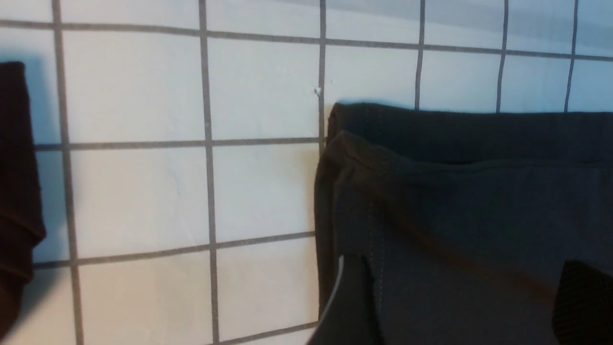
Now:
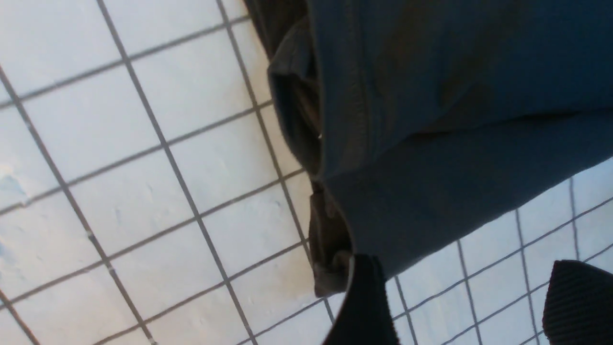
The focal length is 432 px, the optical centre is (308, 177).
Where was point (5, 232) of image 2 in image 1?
out of view
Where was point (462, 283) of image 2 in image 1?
out of view
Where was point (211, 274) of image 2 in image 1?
out of view
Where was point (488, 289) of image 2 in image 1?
out of view
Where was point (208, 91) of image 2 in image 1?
out of view
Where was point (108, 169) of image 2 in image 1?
out of view
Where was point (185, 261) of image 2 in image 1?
out of view
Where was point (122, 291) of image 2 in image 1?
out of view
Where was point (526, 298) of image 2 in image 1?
out of view
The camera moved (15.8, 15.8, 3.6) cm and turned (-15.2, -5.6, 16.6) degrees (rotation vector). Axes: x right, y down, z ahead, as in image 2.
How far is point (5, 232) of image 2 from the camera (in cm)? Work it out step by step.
Match in image 1: out of view, so can't triangulate
Depth ≈ 19.2 cm
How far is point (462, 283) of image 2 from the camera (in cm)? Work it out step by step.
Match in image 1: out of view, so can't triangulate
Depth ≈ 29.2 cm
